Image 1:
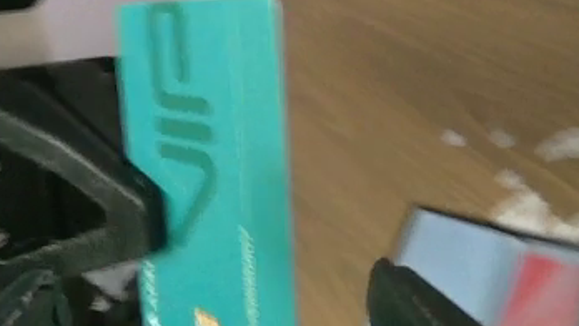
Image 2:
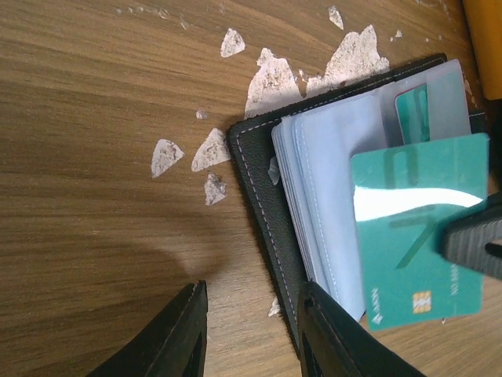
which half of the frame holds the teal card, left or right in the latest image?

right

